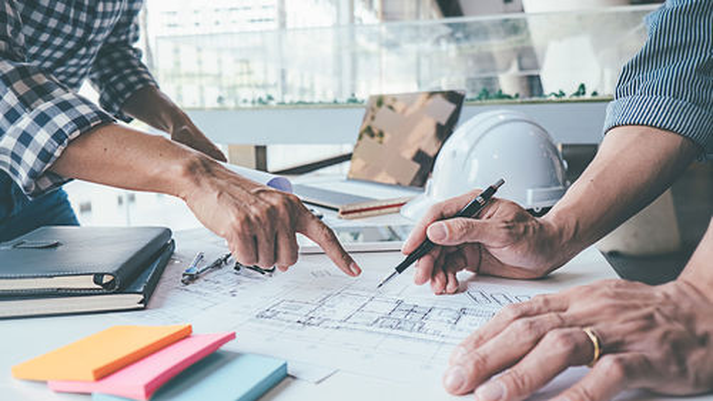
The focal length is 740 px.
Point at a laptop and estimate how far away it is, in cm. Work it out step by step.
Position in the image: (390, 153)
Opposite edges: (330, 209), (457, 90)
Size in pixels = sqrt((457 - 330)^2 + (209 - 90)^2) = 174 px
Physical size: about 29.7 cm
Depth = focal length * physical size / size in pixels = 740 * 29.7 / 174 = 126.3 cm
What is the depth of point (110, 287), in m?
0.692
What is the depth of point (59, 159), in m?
0.781
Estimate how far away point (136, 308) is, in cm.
70.1
